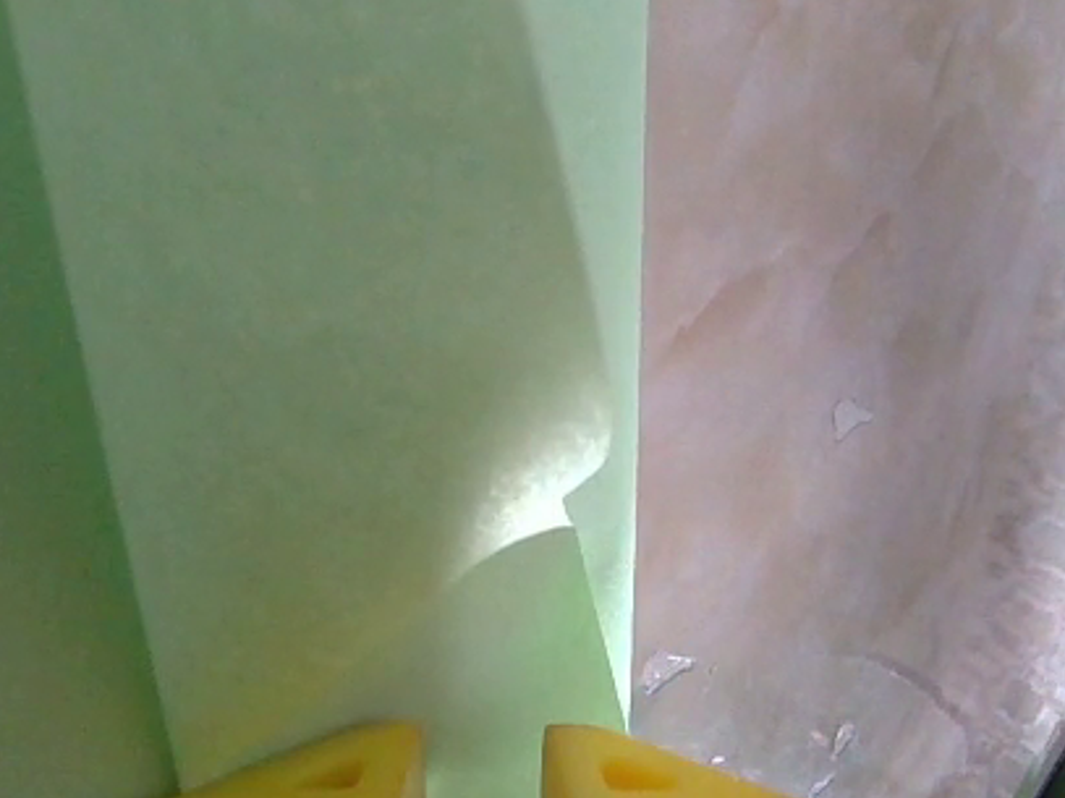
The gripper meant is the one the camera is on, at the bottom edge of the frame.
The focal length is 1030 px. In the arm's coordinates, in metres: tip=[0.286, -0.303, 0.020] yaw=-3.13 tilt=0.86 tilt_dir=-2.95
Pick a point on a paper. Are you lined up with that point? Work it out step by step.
Paper: pixel (307, 283)
Spot straight below the gripper: (431, 745)
Offset right in the image ≈ -0.012 m
Offset up in the image ≈ 0.046 m
Image right, in the arm's axes = (cos(yaw), sin(yaw)) = (cos(-3.13), sin(-3.13)) = (-1.000, -0.012)
Image up, in the arm's axes = (-sin(yaw), cos(yaw)) = (0.012, -1.000)
Move = offset right * image right + offset up * image up = -0.012 * (-1.000, -0.012) + 0.046 * (0.012, -1.000) = (0.013, -0.046) m
Goal = tip + move = (0.286, -0.303) + (0.013, -0.046) = (0.299, -0.349) m
Distance to move = sqrt(0.013^2 + (-0.046)^2) = 0.048 m
Lined up (within 0.02 m)? 0.048 >= 0.02, so no
